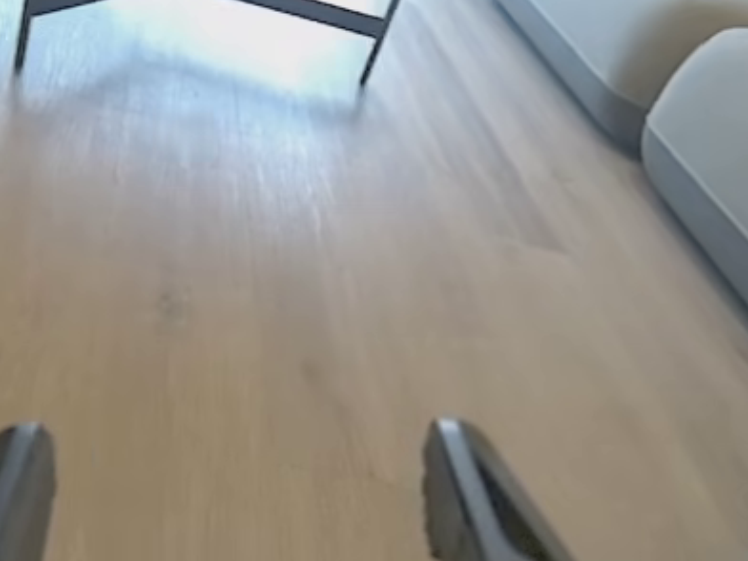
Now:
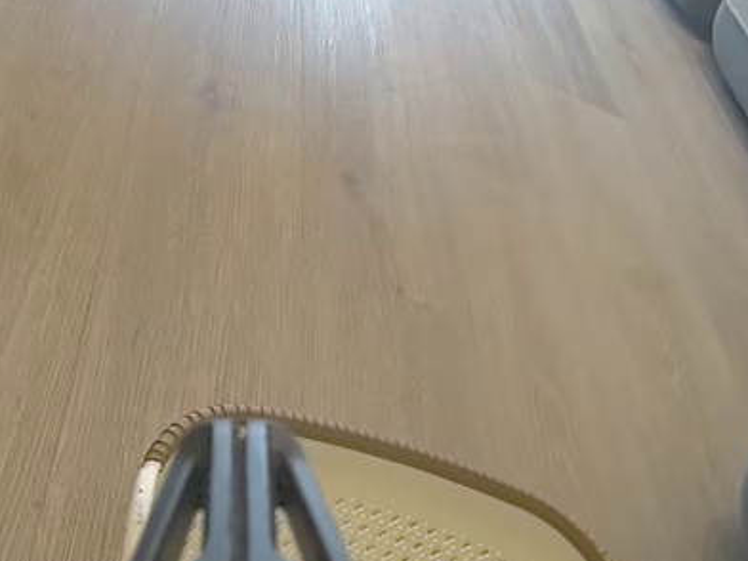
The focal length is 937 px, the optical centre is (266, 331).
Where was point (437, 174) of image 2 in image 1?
[396, 346]
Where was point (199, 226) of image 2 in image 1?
[167, 442]
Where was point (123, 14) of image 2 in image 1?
[75, 238]
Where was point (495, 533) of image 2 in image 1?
out of view
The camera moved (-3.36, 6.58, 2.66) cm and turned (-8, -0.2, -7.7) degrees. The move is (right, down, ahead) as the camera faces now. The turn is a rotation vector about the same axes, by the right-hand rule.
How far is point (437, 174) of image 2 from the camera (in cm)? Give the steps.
Same point in image 1: (396, 346)
Lens distortion: small
Without the rotation = (396, 346) rotated by (8, 0.2, 7.7) degrees = (406, 233)
Shift in y = 233 - 174 = 59 px
Pixels from centre = 233 - 331 = -98 px
Depth = (focal length · move down - pixels from centre · move ahead) / shift = (937 · 6.58 - (-98) · 2.66) / 59 = (6165.46 - (-260.68)) / 59 = 6426.14 / 59 = 108.9 cm
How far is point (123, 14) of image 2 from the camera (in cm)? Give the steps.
Same point in image 1: (75, 238)
Lens distortion: small
Without the rotation = (75, 238) rotated by (8, 0.2, 7.7) degrees = (97, 78)
Shift in y = 78 - 14 = 64 px
Pixels from centre = 78 - 331 = -253 px
Depth = (focal length · move down - pixels from centre · move ahead) / shift = (937 · 6.58 - (-253) · 2.66) / 64 = (6165.46 - (-672.98)) / 64 = 6838.44 / 64 = 106.9 cm
